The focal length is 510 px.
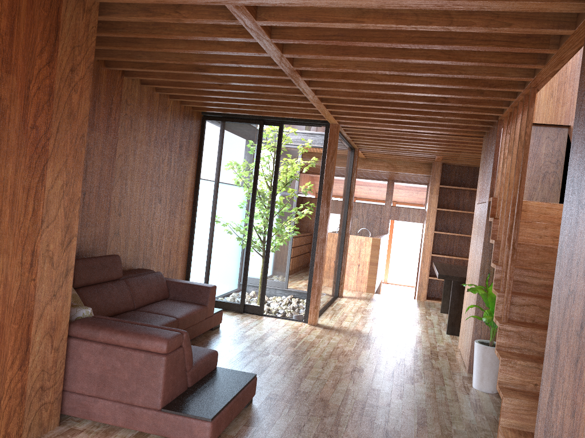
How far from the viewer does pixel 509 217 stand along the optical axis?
3.63 m

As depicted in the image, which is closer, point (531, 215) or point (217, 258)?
point (531, 215)

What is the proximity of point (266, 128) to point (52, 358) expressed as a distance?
3864 mm

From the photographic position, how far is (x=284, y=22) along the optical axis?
2.67 m

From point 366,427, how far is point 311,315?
2606mm

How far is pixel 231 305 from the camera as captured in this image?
236 inches

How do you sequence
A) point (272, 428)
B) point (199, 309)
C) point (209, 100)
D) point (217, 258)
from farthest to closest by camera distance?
point (217, 258), point (209, 100), point (199, 309), point (272, 428)

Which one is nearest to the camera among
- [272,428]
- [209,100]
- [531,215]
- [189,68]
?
[272,428]

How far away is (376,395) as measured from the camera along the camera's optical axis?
376 cm

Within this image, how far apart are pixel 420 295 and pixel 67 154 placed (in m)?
6.74

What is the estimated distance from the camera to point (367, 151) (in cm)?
791

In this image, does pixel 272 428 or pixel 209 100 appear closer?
pixel 272 428

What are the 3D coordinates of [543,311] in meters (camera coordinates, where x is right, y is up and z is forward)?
(1.67, -0.62, 3.49)

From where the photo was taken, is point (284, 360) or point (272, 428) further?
point (284, 360)

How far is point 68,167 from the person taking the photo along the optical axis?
8.55 feet

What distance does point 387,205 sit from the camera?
1092 cm

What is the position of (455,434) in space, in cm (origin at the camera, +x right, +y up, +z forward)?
(98, -135, 321)

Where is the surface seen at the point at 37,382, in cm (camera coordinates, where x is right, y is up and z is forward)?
(-133, -81, 256)

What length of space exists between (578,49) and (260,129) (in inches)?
150

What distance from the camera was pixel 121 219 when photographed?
464 cm

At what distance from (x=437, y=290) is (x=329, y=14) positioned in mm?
6804

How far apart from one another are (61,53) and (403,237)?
11.3m

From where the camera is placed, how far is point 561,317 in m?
2.06
